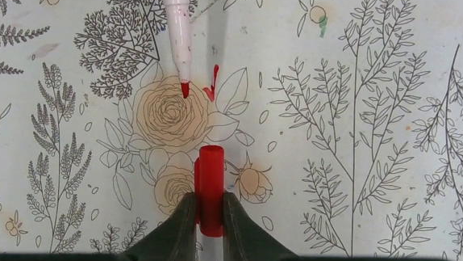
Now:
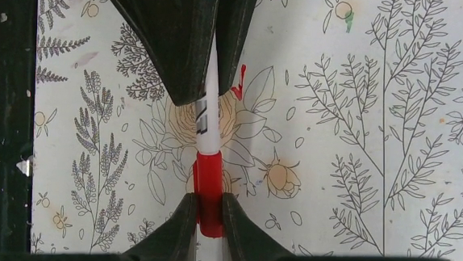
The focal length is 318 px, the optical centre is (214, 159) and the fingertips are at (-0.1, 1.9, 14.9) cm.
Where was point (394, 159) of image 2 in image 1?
[363, 165]
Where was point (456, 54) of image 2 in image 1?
[422, 64]
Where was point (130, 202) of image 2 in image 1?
[93, 207]
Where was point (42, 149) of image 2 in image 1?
out of view
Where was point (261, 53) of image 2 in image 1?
[235, 54]
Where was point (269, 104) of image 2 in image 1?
[241, 107]
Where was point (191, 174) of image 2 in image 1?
[160, 178]
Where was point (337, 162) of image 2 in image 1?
[309, 166]
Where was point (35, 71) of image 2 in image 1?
out of view
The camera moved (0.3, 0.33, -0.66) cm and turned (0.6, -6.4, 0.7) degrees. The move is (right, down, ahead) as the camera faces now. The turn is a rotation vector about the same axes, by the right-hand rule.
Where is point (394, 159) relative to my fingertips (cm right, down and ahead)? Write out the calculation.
Match in image 1: (363, 165)
Lens distortion: small, but there's too little parallax to triangulate reliably
Depth: about 15.5 cm
Right of the camera = (x - centre x) * depth / focal length = (394 - 214) * 15.5 / 318 = 8.8 cm
Down from the camera = (y - centre y) * depth / focal length = (159 - 159) * 15.5 / 318 = 0.0 cm
From the fingertips = (right, down, depth) - fingertips = (8.8, 0.0, 15.5) - (-0.1, 1.9, 14.9) = (8.9, -1.9, 0.6) cm
Between the fingers? no
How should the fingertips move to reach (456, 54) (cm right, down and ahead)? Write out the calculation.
Match in image 1: (422, 64)
Lens distortion: small
With the camera's turn undone = (422, 64) rotated by (-0.6, 6.4, -0.7) degrees = (475, 57)
Parallax in x = 475 - 456 = 19 px
Pixels from centre = 475 - 214 = 261 px
Depth = (focal length * move right - pixels from centre * move ahead) / parallax = (318 * 0.3 - 261 * (-0.66)) / 19 = (95.4 - (-172.26)) / 19 = 267.66 / 19 = 14.1 cm
Right of the camera: about 10.9 cm
Down from the camera: about -4.7 cm
From the fingertips = (right, down, depth) - fingertips = (10.9, -4.7, 14.1) - (-0.1, 1.9, 14.9) = (11.0, -6.6, -0.8) cm
Between the fingers? no
